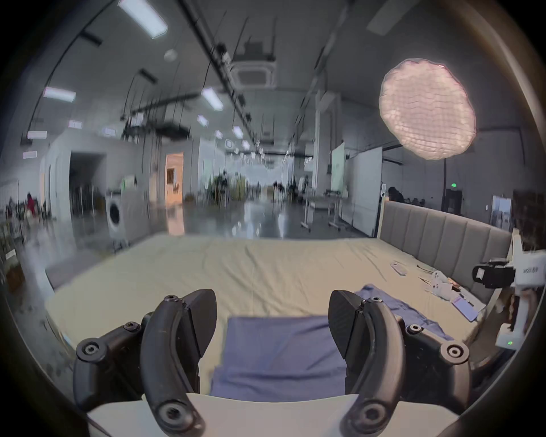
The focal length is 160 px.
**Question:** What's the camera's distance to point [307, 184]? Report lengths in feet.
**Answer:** Roughly 23.1 ft.

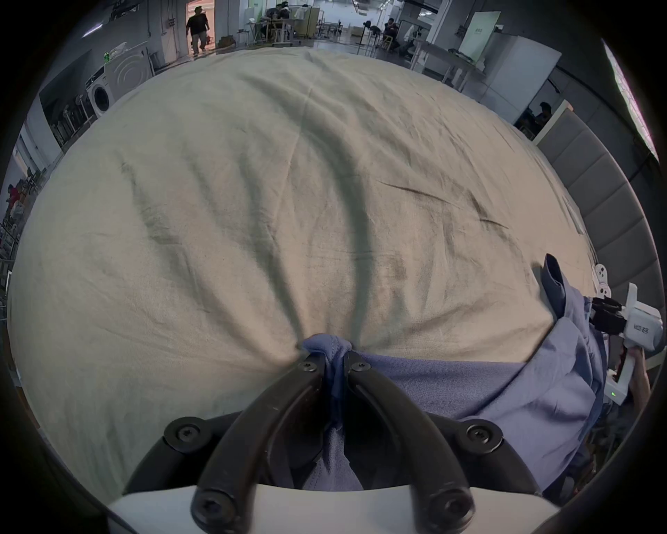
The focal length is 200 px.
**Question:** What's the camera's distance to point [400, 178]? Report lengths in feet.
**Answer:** Roughly 0.5 ft.

